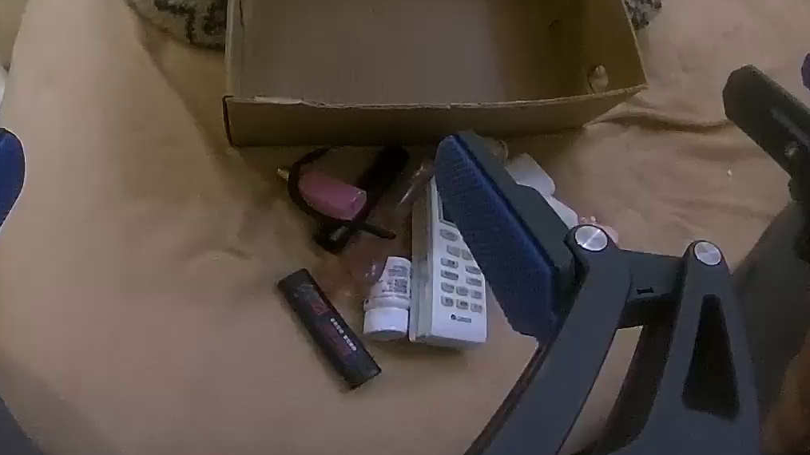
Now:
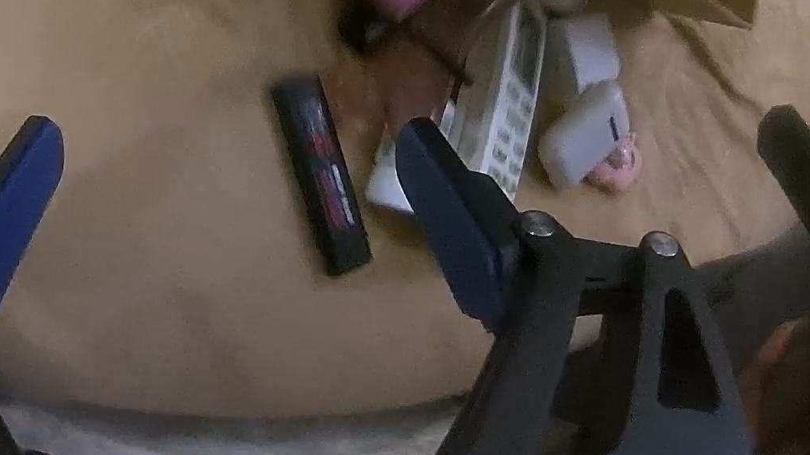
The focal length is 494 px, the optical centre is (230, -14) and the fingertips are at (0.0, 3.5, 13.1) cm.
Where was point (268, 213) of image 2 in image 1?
[296, 358]
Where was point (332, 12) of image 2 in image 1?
[307, 231]
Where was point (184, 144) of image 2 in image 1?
[232, 326]
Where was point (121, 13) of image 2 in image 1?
[173, 263]
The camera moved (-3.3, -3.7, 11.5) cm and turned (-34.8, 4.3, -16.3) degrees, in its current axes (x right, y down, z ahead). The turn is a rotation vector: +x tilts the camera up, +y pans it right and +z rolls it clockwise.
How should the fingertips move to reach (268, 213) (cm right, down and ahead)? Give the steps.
In image 1: (296, 358)
Lens distortion: too large to triangulate
Depth by eye ≈ 16.5 cm
Right of the camera ≈ 1.4 cm
Down from the camera ≈ 8.2 cm
Offset = (right, down, depth) − fingertips = (1.4, 8.2, 16.5) − (0.0, 3.5, 13.1) = (1.4, 4.7, 3.4) cm
Would the fingertips close on that exact spot? no
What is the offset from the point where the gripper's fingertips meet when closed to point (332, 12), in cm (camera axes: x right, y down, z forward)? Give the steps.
In image 1: (307, 231)
Lens distortion: significant, but it mostly cancels in the depth
Corrected for the turn = (307, 231) rotated by (34.8, -4.3, 16.3) degrees = (240, -79)
Disparity in x = 240 − 332 = -92 px
Pixels from centre = 240 − 230 = 10 px
Depth = (focal length × move right − pixels from centre × move ahead) / disparity = (494 × (-3.3) − 10 × 11.5) / (-92) = (-1630.2 − 115) / (-92) = -1745.2 / (-92) = 19.0 cm
Right of the camera = (x − centre x) × depth / focal length = (332 − 230) × 19.0 / 494 = 3.9 cm
Down from the camera = (y − centre y) × depth / focal length = (12 − (-14)) × 19.0 / 494 = 1.0 cm
Offset = (right, down, depth) − fingertips = (3.9, 1.0, 19.0) − (0.0, 3.5, 13.1) = (3.9, -2.5, 5.9) cm
Would the fingertips close on that exact spot? no
